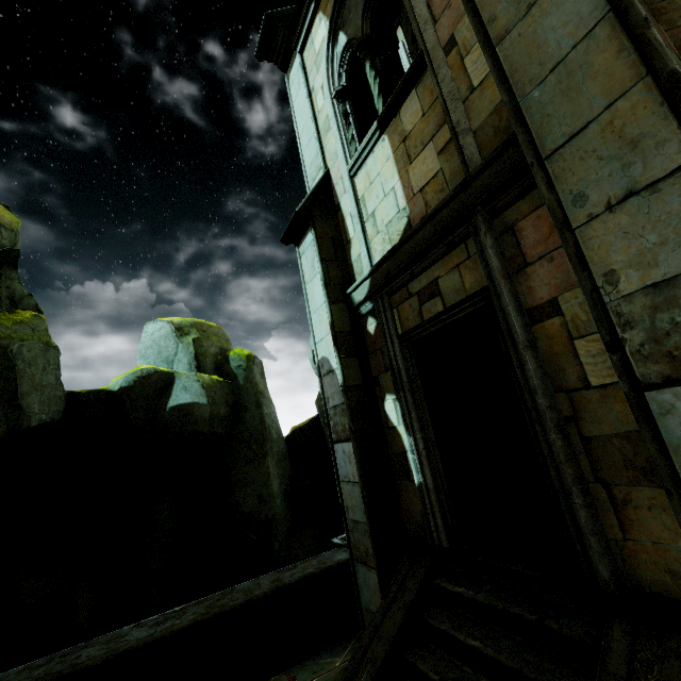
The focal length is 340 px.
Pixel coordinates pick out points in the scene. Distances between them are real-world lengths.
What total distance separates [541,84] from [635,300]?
167 cm

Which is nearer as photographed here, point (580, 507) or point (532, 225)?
point (580, 507)

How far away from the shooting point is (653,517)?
7.72 ft

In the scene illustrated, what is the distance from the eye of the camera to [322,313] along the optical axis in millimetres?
5578

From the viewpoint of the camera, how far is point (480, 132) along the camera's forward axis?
136 inches

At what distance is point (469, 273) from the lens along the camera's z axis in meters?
3.63

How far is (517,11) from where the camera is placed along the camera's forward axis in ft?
8.35

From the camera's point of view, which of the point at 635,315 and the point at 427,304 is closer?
the point at 635,315

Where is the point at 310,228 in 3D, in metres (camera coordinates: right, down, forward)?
(-0.53, -1.95, 5.90)

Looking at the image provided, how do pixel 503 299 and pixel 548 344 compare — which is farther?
pixel 503 299

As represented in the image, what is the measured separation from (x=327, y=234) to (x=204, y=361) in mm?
5033

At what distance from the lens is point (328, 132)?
630cm

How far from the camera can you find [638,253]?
1.97 m

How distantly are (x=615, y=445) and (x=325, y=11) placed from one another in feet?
26.6

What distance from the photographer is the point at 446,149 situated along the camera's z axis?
3857 mm

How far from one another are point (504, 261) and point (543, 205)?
1.74 feet

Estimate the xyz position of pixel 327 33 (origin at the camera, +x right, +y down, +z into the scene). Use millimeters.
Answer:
(-240, -5533, 6137)

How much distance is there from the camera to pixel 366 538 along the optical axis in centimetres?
464

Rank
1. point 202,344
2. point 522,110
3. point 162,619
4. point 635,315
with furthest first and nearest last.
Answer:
point 202,344
point 162,619
point 522,110
point 635,315

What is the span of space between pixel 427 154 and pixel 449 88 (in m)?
0.66

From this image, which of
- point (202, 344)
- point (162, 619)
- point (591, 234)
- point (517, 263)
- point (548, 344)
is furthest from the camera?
point (202, 344)

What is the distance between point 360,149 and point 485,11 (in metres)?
2.60

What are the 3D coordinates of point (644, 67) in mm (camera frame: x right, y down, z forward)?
(1710, -1537, 1917)
